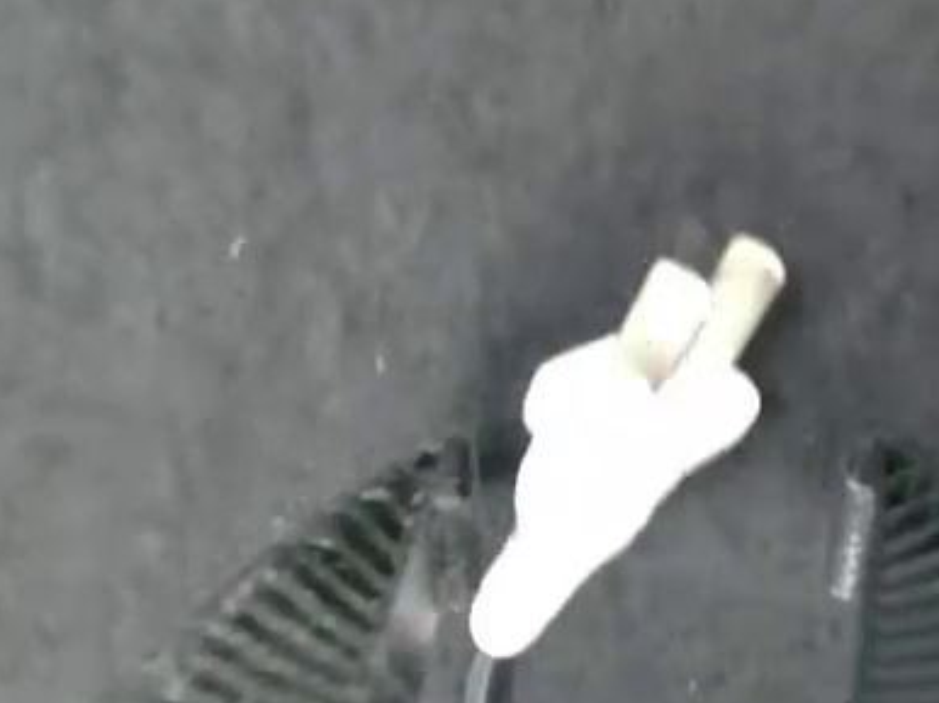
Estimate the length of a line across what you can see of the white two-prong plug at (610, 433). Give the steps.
Physical size ≈ 1.9 cm
Edge pixels: (542, 364), (668, 493)
Size in pixels = √((668 − 542)² + (493 − 364)²) = 180 px
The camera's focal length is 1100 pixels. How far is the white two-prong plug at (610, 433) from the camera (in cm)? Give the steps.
Depth = focal length × physical size ÷ size in pixels = 1100 × 1.9 ÷ 180 = 11.6 cm
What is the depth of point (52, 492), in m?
0.129
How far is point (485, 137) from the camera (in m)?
0.108
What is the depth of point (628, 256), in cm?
11.3
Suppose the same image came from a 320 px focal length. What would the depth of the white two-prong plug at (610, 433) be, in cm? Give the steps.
Depth = focal length × physical size ÷ size in pixels = 320 × 1.9 ÷ 180 = 3.4 cm
